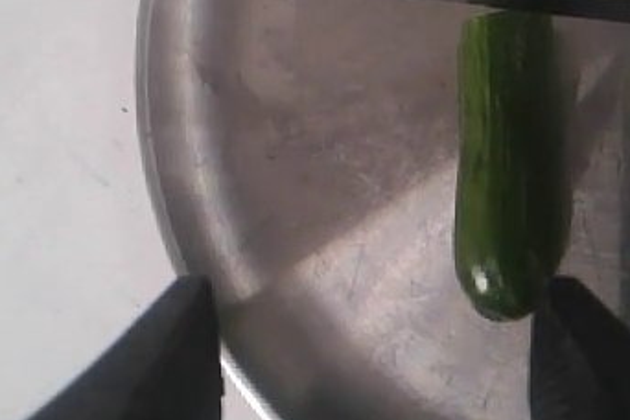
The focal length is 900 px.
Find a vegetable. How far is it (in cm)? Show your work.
Location: (511, 174)
Edges: (509, 320), (518, 14)
Size in pixels = sqrt((518 - 509)^2 + (320 - 14)^2) = 306 px
Real size: about 7.2 cm
Distance from the camera = focal length * real size / size in pixels = 900 * 7.2 / 306 = 21.2 cm
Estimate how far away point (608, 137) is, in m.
0.230
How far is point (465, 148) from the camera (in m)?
0.220
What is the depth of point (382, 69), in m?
0.247
